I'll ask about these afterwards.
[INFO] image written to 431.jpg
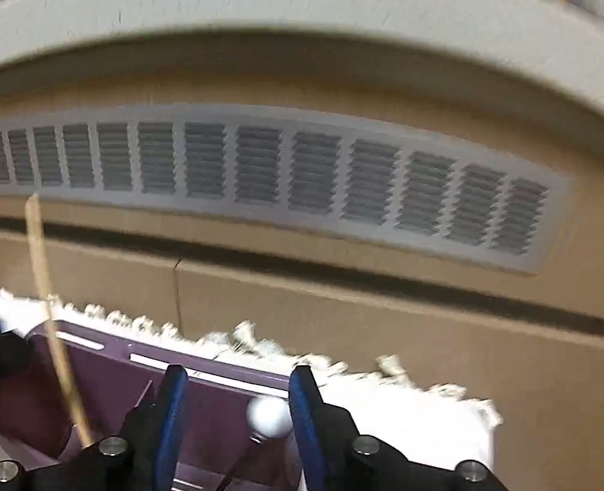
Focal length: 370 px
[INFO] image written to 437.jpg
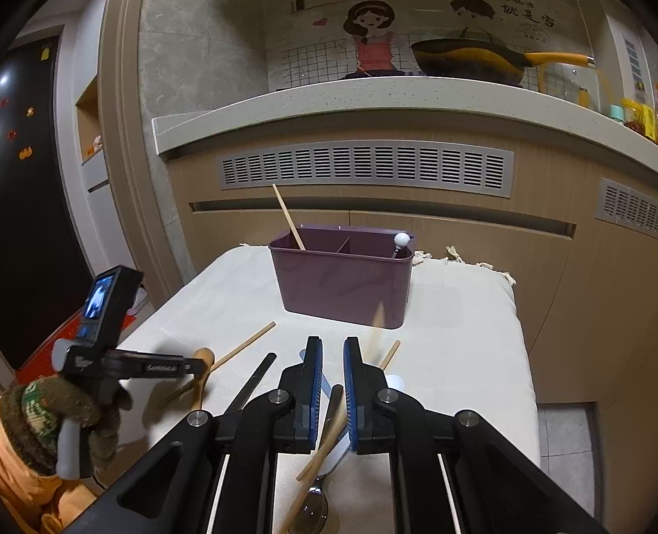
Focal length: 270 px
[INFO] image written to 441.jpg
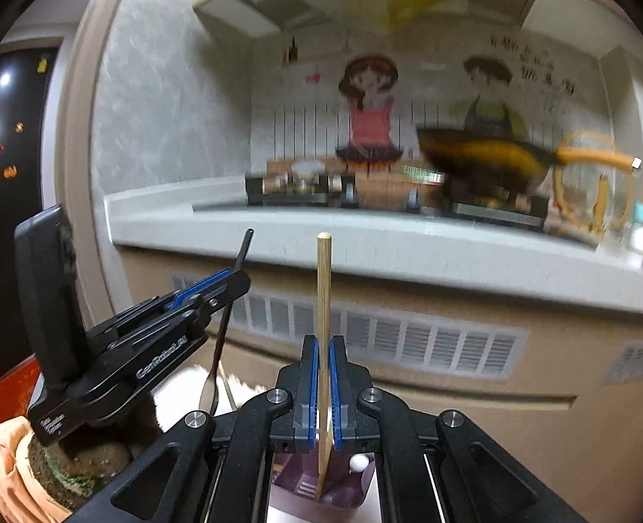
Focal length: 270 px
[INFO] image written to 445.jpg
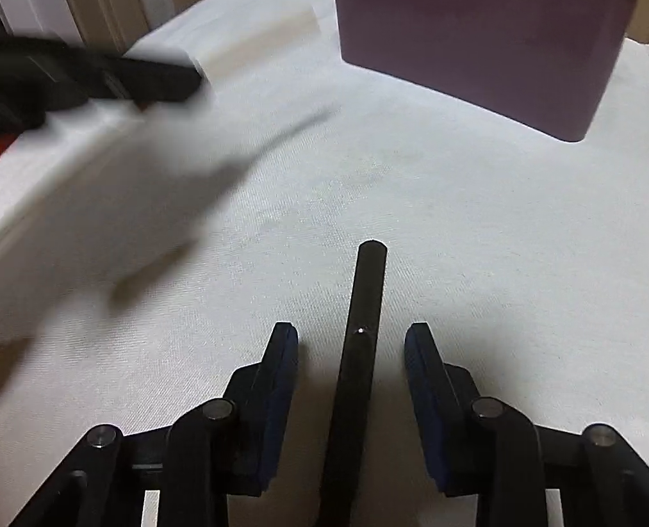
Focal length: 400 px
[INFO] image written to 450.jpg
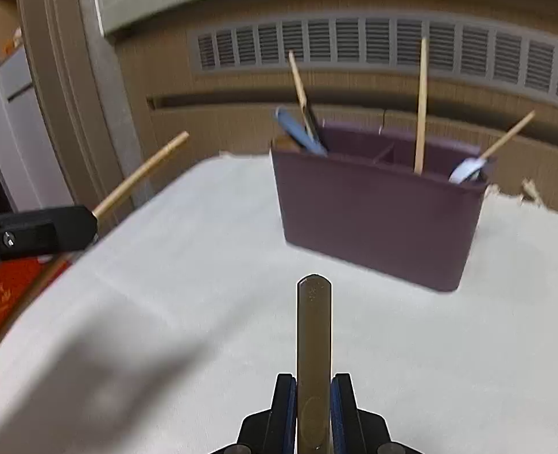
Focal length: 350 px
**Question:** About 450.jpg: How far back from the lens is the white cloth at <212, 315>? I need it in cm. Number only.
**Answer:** 29.1

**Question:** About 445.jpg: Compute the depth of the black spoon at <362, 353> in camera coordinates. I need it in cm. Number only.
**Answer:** 14.2

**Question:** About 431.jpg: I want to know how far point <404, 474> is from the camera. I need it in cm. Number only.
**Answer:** 6.5

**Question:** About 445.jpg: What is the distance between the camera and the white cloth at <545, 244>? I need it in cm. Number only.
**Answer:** 15.9

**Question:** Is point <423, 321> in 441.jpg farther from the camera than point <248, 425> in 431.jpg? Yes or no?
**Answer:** Yes

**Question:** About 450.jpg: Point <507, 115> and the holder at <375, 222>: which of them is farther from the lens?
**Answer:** point <507, 115>

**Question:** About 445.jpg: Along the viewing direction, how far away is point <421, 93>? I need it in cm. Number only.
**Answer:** 22.4

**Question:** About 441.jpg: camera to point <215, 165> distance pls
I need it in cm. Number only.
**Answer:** 78.5

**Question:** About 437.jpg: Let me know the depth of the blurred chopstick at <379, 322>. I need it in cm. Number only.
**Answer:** 33.8

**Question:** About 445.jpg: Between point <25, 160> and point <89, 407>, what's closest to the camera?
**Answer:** point <89, 407>

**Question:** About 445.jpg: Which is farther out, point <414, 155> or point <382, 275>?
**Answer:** point <414, 155>

